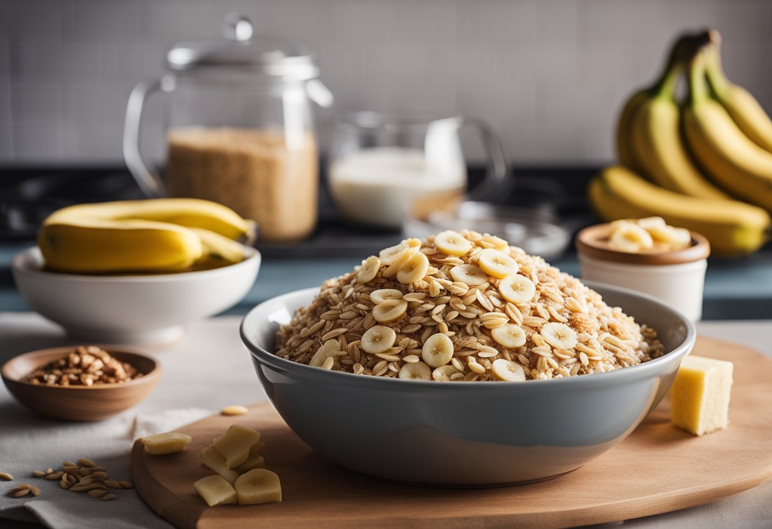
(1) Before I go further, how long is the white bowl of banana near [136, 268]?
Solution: 7.0in
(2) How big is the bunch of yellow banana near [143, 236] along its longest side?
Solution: 6.2in
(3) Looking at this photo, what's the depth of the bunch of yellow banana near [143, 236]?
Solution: 41.6in
